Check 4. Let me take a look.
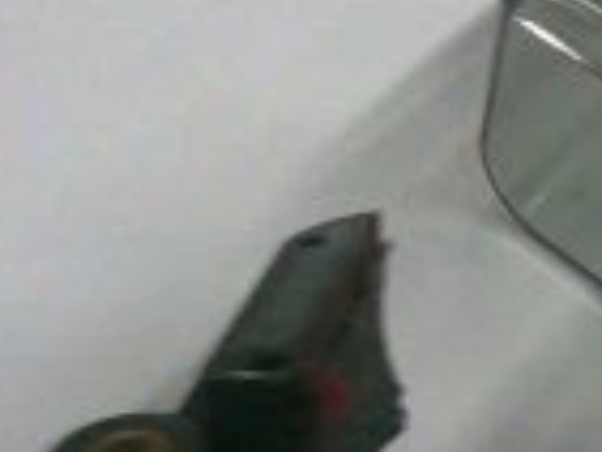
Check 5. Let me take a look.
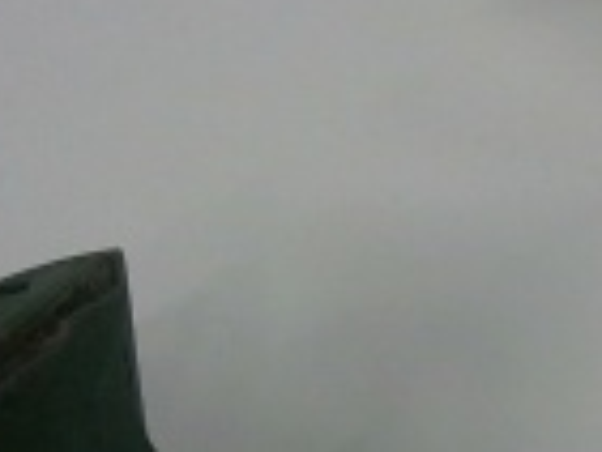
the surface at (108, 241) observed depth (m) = 0.147
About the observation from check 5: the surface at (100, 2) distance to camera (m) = 0.179
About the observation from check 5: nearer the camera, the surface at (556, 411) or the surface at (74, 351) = surface at (74, 351)
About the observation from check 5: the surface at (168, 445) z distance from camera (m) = 0.126
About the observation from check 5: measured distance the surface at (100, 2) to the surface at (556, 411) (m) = 0.111
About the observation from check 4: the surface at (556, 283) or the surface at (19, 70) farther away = surface at (19, 70)
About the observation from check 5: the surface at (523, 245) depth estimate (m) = 0.140
